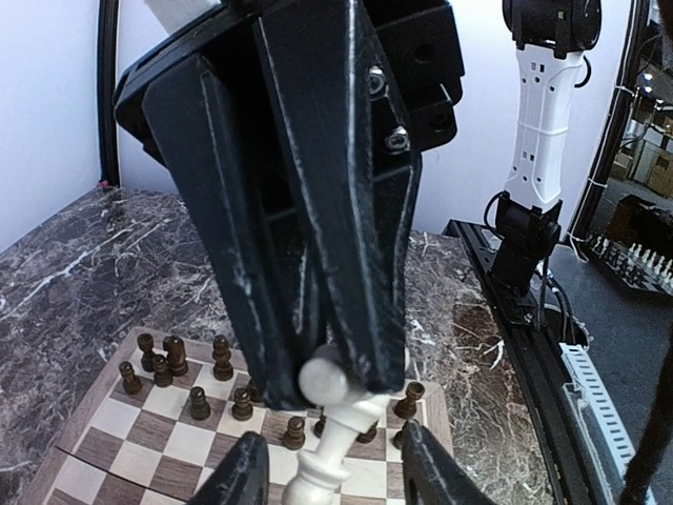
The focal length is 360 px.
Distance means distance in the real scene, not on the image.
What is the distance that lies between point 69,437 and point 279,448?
156 mm

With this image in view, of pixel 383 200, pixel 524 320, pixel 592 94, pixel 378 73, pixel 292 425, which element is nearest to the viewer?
pixel 378 73

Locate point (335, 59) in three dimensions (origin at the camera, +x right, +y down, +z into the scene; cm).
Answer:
(0.1, -3.5, 5.8)

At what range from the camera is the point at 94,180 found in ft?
2.118

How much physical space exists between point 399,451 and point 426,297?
1.276ft

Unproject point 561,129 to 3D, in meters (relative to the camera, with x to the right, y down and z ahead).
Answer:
(0.252, -0.134, 0.318)

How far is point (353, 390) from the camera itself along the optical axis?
0.195ft

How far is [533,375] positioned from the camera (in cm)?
34.1

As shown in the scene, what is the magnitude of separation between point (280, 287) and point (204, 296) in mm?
357

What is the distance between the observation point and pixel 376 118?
0.274 feet

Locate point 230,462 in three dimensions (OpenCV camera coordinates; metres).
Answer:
(-0.022, 0.047, 0.071)

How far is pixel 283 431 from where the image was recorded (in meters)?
0.237

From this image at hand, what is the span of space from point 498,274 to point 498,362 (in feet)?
0.527

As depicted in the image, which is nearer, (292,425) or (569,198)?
(292,425)

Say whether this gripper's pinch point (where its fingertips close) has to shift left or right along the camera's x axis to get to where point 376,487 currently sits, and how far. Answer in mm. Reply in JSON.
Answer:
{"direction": "right", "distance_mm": 30}

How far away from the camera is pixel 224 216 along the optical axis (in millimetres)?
63

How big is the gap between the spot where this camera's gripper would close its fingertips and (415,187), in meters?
0.075

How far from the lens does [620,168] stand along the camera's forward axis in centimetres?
366.8

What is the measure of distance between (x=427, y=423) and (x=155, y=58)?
285 mm

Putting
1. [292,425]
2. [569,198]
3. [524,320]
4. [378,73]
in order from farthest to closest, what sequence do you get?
[569,198] > [524,320] > [292,425] > [378,73]

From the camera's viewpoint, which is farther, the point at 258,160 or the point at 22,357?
the point at 22,357

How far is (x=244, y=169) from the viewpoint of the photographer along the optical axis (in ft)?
0.221

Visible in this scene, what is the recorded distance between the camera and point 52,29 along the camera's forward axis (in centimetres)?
40.1

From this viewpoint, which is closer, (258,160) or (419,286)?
(258,160)

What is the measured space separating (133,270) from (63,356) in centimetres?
15.5

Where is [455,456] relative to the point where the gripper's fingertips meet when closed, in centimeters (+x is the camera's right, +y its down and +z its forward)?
(10.4, 11.4, 16.3)

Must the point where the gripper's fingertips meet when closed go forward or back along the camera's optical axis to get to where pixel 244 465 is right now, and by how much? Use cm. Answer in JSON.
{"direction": "back", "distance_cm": 2.2}
